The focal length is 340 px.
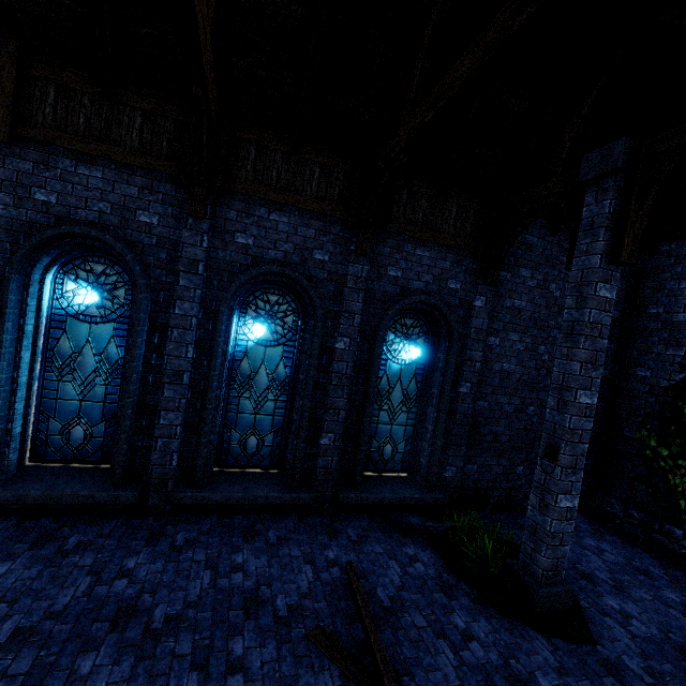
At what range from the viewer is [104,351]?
19.9ft

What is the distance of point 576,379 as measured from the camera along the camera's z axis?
505 centimetres

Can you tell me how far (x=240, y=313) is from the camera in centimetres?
664

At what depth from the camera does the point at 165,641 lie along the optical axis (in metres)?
3.89

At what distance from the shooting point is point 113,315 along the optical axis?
6.04 metres

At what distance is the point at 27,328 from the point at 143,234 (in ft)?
7.49

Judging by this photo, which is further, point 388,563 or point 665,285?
point 665,285

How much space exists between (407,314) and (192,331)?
442cm

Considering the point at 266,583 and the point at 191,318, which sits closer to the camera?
the point at 266,583

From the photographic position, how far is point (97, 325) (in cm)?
598

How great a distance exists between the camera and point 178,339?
5.95 meters

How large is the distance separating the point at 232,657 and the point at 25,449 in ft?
15.9

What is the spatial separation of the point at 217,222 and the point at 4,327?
3.51 meters

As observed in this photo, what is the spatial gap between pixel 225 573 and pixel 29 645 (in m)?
2.13

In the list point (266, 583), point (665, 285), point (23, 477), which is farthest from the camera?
point (665, 285)

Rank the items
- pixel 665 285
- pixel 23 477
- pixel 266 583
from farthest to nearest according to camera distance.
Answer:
pixel 665 285, pixel 23 477, pixel 266 583

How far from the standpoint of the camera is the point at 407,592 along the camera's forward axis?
17.2 ft

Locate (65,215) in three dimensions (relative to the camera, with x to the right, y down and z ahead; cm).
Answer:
(-437, -200, 541)

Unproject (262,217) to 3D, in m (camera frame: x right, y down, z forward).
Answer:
(-1.47, -2.29, 6.23)

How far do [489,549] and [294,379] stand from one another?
4.55 meters

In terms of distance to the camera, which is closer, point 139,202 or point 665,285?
point 139,202

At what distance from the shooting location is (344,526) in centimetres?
670

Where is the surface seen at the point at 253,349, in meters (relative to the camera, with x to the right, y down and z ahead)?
(-1.77, 0.14, 6.77)
